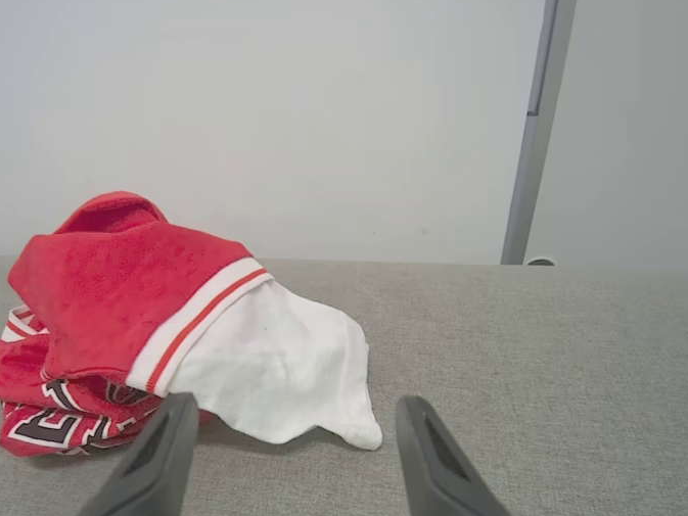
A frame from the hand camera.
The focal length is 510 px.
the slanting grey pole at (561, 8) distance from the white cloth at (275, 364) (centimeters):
52.4
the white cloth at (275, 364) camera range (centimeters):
26.1
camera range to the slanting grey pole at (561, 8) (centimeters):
52.1
